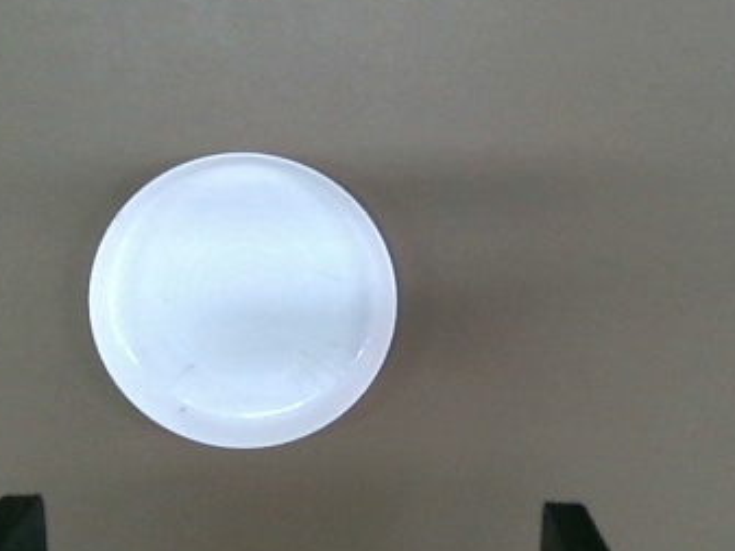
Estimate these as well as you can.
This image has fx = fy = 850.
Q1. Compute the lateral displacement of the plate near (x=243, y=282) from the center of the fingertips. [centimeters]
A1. 5.5cm left

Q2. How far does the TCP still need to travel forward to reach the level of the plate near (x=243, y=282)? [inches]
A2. 14.0in

